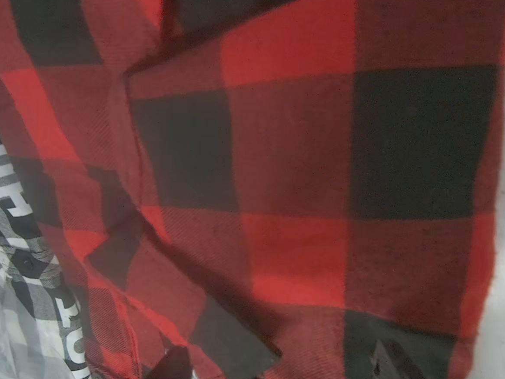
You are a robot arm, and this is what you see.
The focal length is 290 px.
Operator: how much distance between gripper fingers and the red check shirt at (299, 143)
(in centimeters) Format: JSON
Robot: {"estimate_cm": 6.5}
